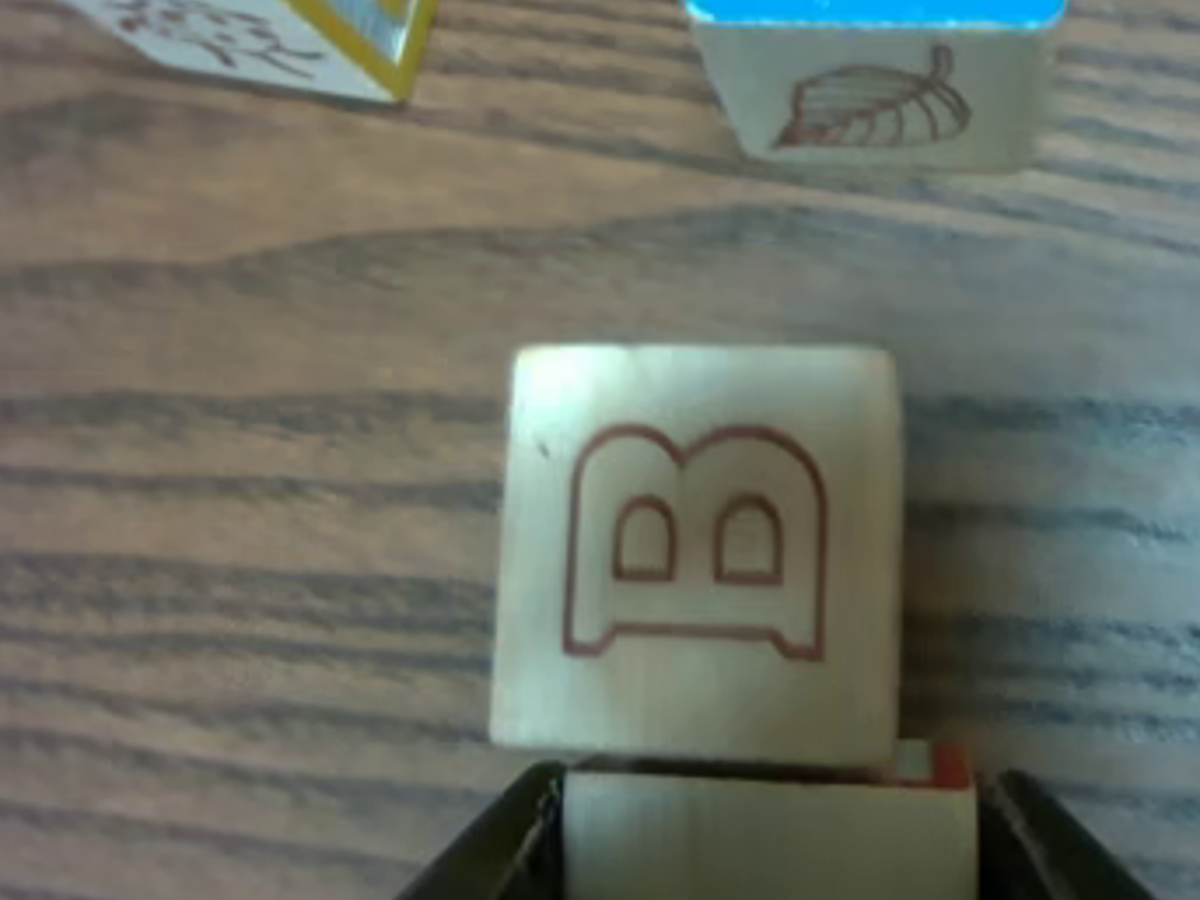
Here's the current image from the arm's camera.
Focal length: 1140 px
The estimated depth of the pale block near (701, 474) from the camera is 3.3 inches.
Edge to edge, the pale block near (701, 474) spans 1.1 inches.
